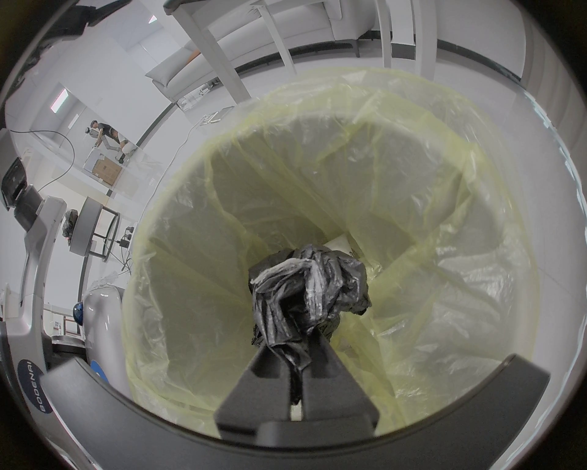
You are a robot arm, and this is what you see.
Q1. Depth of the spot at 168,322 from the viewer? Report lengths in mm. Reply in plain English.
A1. In this image, the depth of the spot at 168,322 is roughly 89 mm.

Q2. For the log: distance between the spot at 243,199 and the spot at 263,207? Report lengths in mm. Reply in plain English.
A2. Measured in 3D, the distance from the spot at 243,199 to the spot at 263,207 is 19 mm.

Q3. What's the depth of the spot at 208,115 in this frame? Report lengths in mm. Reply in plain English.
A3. The camera sees the spot at 208,115 at a depth of 826 mm.

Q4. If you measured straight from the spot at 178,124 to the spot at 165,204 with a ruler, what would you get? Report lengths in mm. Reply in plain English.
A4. A string stretched from the spot at 178,124 to the spot at 165,204 would measure 1754 mm.

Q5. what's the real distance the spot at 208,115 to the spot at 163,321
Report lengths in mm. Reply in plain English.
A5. The estimated distance from the spot at 163,321 to the spot at 208,115 is 1234 mm.

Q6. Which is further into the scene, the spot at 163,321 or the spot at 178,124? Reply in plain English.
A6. For the spot at 163,321 versus the spot at 178,124, the deeper object is the spot at 178,124.

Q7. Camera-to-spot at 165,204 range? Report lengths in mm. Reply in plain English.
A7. The spot at 165,204 is at a depth of 100 mm.

